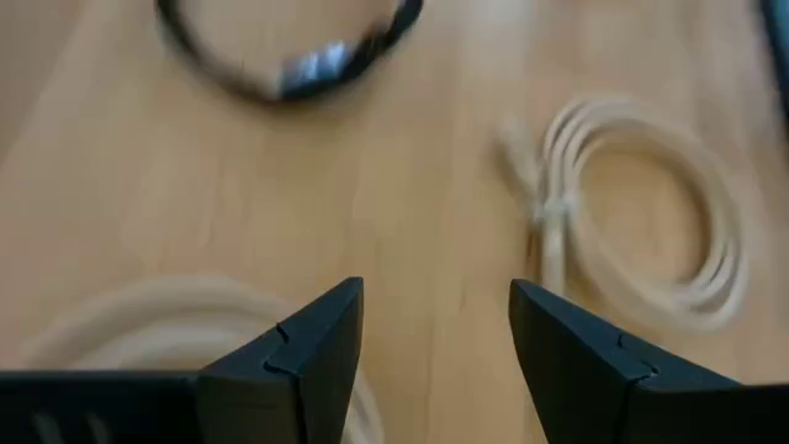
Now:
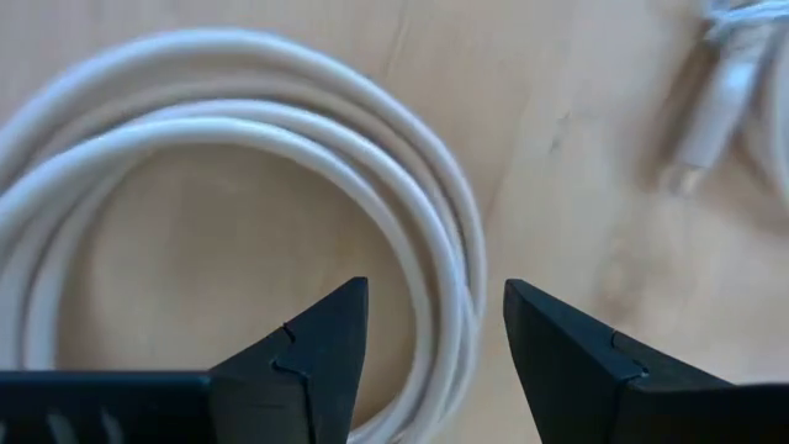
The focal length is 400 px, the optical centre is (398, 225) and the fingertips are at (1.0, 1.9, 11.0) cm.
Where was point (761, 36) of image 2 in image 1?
[557, 219]
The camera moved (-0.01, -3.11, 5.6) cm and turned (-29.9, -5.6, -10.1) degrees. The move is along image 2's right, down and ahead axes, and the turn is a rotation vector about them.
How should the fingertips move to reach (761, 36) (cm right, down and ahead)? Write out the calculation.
Match in image 1: (557, 219)
Lens distortion: small
Corrected for the turn = (557, 219) rotated by (29.9, 5.6, 10.1) degrees = (651, 23)
Parallax in x = 651 − 761 = -110 px
Pixels from centre = 651 − 398 = 253 px
Depth = (focal length × move right − pixels from centre × move ahead) / parallax = (400 × (-0.01) − 253 × 5.6) / (-110) = (-4 − 1416.8) / (-110) = -1420.8 / (-110) = 12.9 cm
Right of the camera = (x − centre x) × depth / focal length = (761 − 398) × 12.9 / 400 = 11.7 cm
Down from the camera = (y − centre y) × depth / focal length = (36 − 225) × 12.9 / 400 = -6.1 cm
Offset = (right, down, depth) − fingertips = (11.7, -6.1, 12.9) − (1.0, 1.9, 11.0) = (10.7, -8.0, 1.9) cm
Would the fingertips close on that exact spot? no
